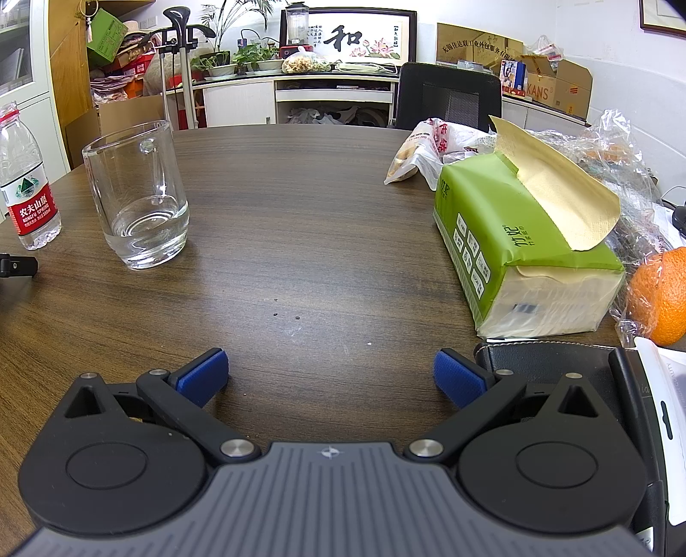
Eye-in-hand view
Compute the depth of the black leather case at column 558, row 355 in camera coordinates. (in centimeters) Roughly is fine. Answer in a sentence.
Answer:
In this image, the depth of the black leather case at column 558, row 355 is roughly 12 cm.
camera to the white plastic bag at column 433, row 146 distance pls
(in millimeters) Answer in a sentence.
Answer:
The white plastic bag at column 433, row 146 has a depth from the camera of 313 mm.
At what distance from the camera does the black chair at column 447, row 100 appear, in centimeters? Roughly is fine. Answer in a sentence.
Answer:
In camera coordinates, the black chair at column 447, row 100 has a depth of 111 cm.
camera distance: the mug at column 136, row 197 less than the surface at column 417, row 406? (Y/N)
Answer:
N
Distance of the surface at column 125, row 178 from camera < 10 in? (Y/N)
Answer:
Y
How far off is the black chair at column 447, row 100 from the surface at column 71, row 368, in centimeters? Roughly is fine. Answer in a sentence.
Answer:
Going straight from the surface at column 71, row 368 to the black chair at column 447, row 100 covers 140 cm.
